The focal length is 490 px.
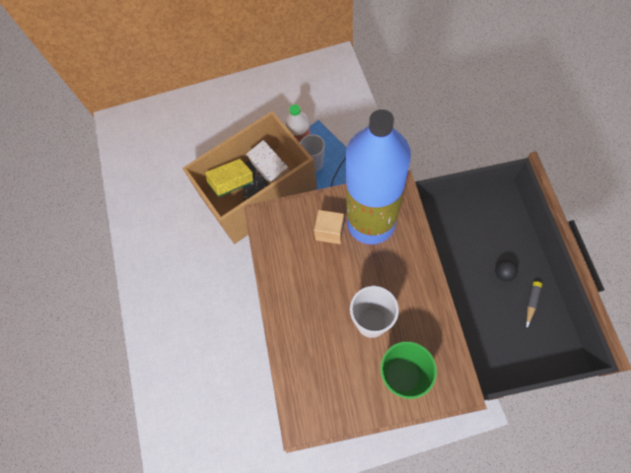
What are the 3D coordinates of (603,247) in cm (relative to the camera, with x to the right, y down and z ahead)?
(129.4, 5.1, 219.1)

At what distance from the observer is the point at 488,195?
3.239 ft

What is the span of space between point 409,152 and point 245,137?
817 mm

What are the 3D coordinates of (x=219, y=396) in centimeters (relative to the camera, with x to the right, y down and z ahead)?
(-25.0, 41.6, 126.9)

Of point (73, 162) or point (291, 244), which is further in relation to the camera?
point (73, 162)

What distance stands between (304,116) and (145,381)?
841 mm

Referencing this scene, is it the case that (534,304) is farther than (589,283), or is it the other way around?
(534,304)

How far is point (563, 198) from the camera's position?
7.516 ft

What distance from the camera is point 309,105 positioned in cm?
158.6

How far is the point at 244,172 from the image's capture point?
4.461 feet

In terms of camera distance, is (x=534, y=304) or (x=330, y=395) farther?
(x=534, y=304)

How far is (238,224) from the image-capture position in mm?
1338

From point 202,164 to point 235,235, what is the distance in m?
0.217

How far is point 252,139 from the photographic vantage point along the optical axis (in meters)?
1.415

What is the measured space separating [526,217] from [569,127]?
176.3cm

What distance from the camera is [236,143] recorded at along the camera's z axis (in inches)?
54.36

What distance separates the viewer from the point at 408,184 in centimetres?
90.2
